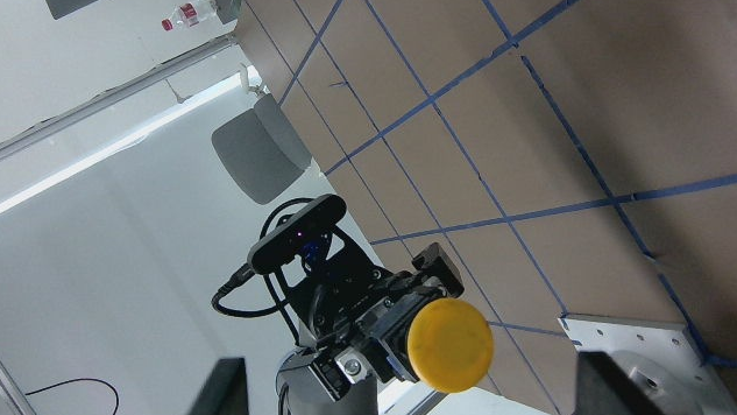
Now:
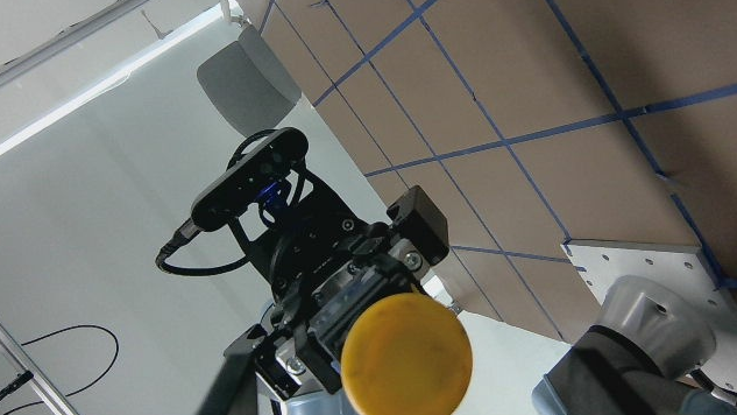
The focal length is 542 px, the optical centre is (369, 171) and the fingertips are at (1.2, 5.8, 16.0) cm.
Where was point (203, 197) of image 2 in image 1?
[260, 247]
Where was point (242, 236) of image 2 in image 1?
[284, 282]
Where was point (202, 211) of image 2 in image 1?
[258, 258]
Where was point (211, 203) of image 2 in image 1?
[266, 252]
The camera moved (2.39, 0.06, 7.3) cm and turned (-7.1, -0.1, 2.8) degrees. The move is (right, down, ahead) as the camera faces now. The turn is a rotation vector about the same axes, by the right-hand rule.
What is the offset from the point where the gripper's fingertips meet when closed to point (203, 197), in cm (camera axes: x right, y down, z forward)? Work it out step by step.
Match in image 1: (260, 247)
Lens distortion: small
Corrected for the turn = (260, 247) rotated by (7.1, 0.1, -2.8) degrees = (264, 184)
Shift in x = 264 - 203 = 61 px
Pixels from centre = 264 - 369 = -105 px
Depth = (focal length · move right - pixels from centre · move ahead) / shift = (542 · 2.39 - (-105) · 7.3) / 61 = (1295.38 - (-766.5)) / 61 = 2061.88 / 61 = 33.8 cm
Right of the camera = (x - centre x) · depth / focal length = (203 - 369) · 33.8 / 542 = -10.4 cm
Down from the camera = (y - centre y) · depth / focal length = (197 - 171) · 33.8 / 542 = 1.6 cm
Offset = (right, down, depth) - fingertips = (-10.4, 1.6, 33.8) - (1.2, 5.8, 16.0) = (-11.6, -4.2, 17.8) cm
If I closed now, would that point be between the fingertips? no
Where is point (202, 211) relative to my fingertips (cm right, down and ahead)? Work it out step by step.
Match in image 1: (258, 258)
Lens distortion: small
Corrected for the turn = (258, 258) rotated by (7.1, 0.1, -2.8) degrees = (263, 195)
Shift in x = 263 - 202 = 61 px
Pixels from centre = 263 - 369 = -106 px
Depth = (focal length · move right - pixels from centre · move ahead) / shift = (542 · 2.39 - (-106) · 7.3) / 61 = (1295.38 - (-773.8)) / 61 = 2069.18 / 61 = 33.9 cm
Right of the camera = (x - centre x) · depth / focal length = (202 - 369) · 33.9 / 542 = -10.4 cm
Down from the camera = (y - centre y) · depth / focal length = (211 - 171) · 33.9 / 542 = 2.5 cm
Offset = (right, down, depth) - fingertips = (-10.4, 2.5, 33.9) - (1.2, 5.8, 16.0) = (-11.6, -3.3, 17.9) cm
If I closed now, would that point be between the fingertips? no
